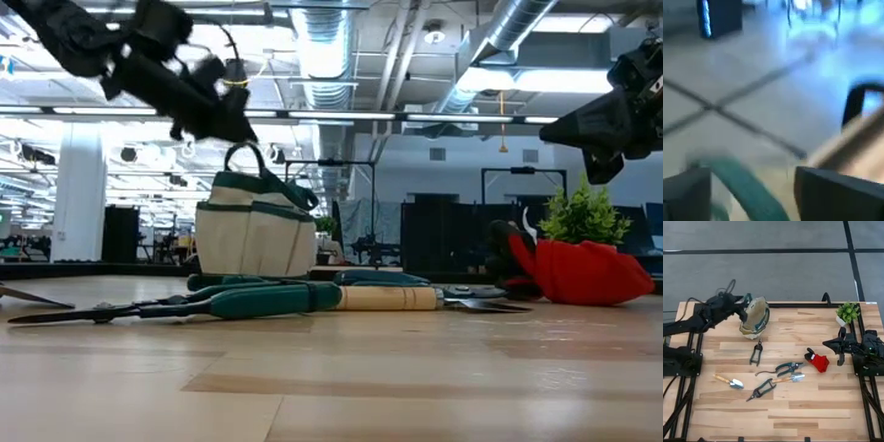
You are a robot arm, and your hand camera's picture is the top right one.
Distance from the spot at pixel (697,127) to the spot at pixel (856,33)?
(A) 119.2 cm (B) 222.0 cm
(B)

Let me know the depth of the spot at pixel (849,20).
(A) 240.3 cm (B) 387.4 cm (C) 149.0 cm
(B)

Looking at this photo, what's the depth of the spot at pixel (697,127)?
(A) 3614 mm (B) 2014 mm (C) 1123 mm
(B)

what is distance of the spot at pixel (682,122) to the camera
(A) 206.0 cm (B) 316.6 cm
(A)

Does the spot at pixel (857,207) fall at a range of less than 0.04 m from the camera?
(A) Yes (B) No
(B)

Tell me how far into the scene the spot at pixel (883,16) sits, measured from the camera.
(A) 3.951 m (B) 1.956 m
(A)

